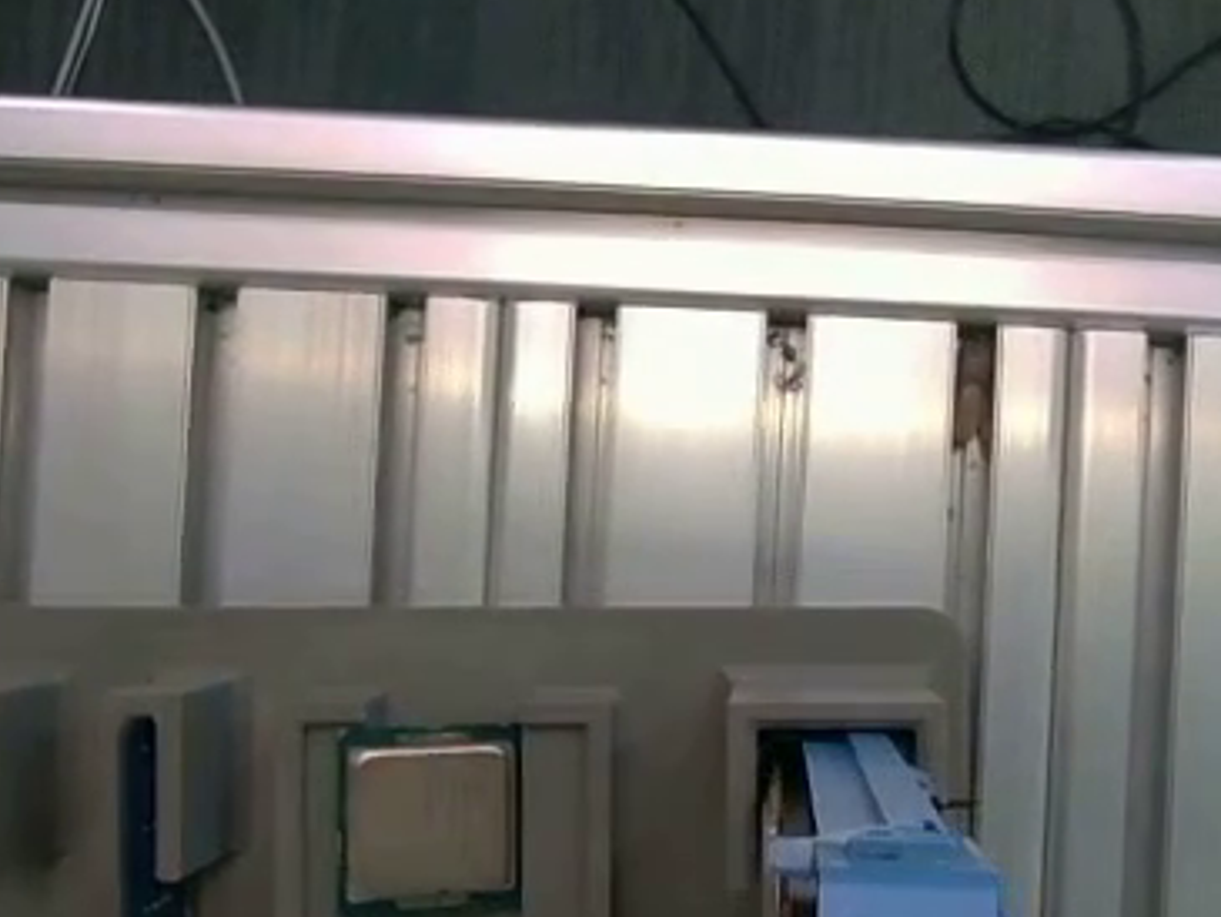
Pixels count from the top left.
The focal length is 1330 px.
Input: The small silver chip at (426, 801) less wide than 75 millimetres? (yes/no)
Output: Yes
Input: Report the depth value at the small silver chip at (426, 801).
Output: ~258 millimetres
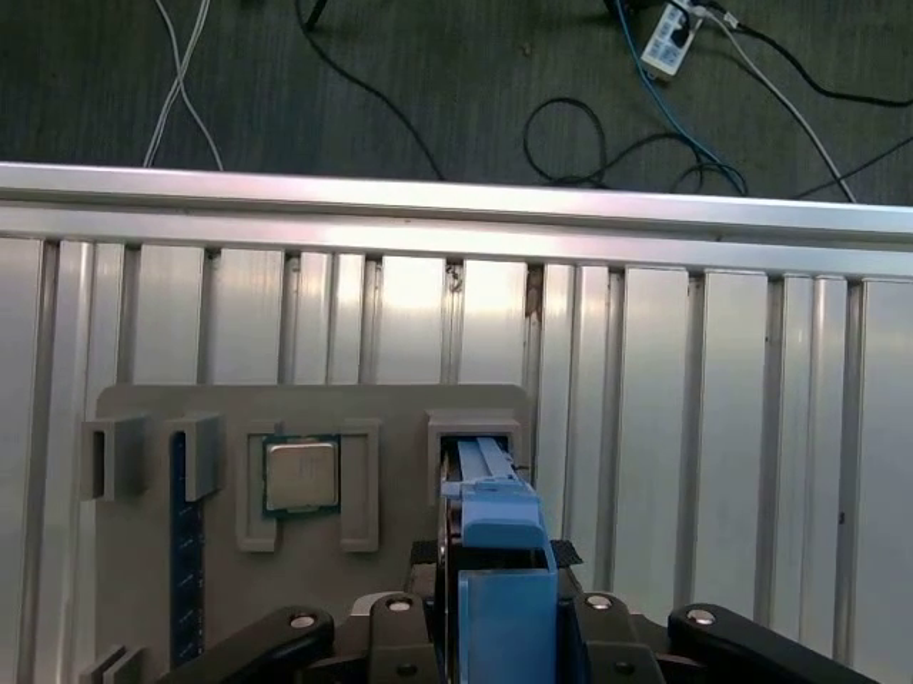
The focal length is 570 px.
Input: Report the depth value at the small silver chip at (303, 469).
Output: ~259 millimetres
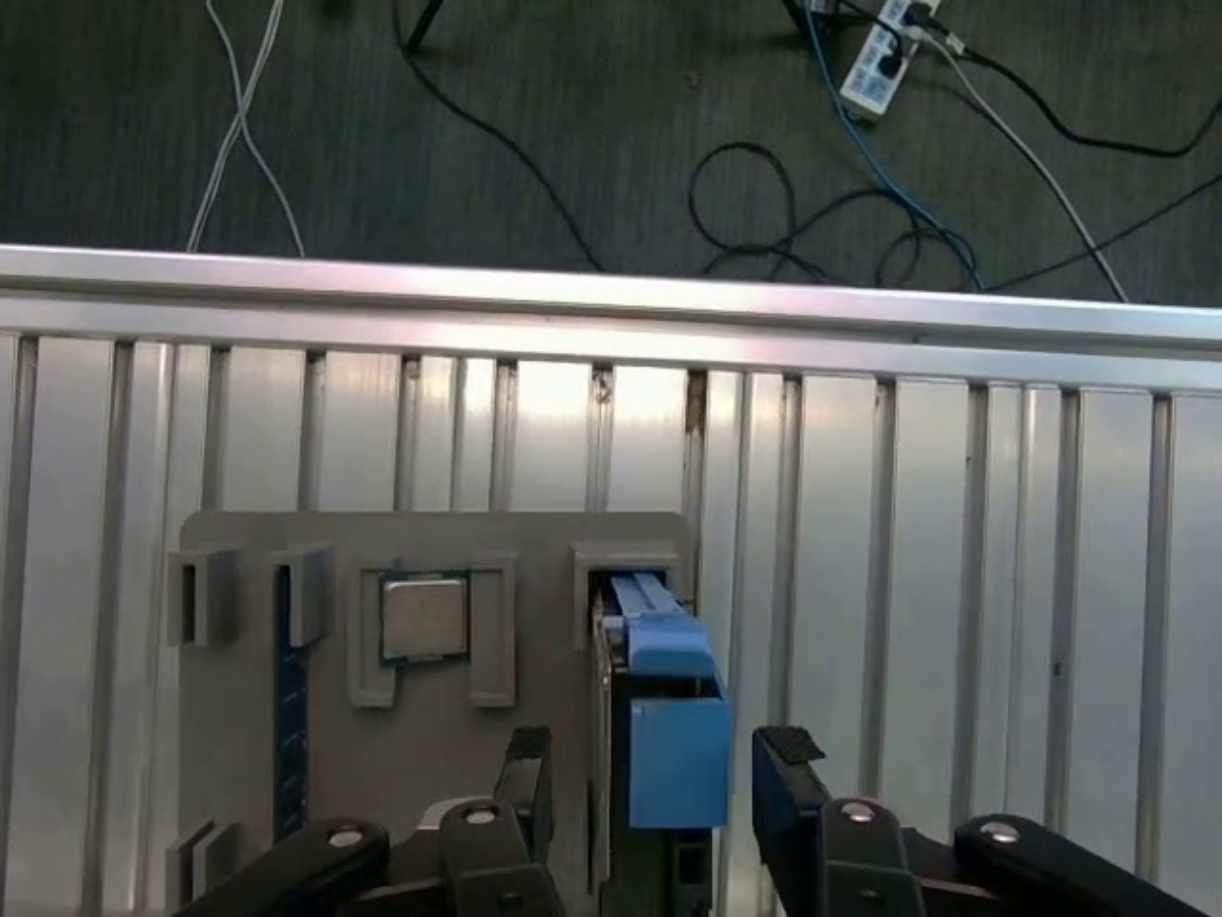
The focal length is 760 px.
Input: Report the depth value at the small silver chip at (422, 610).
Output: ~296 millimetres
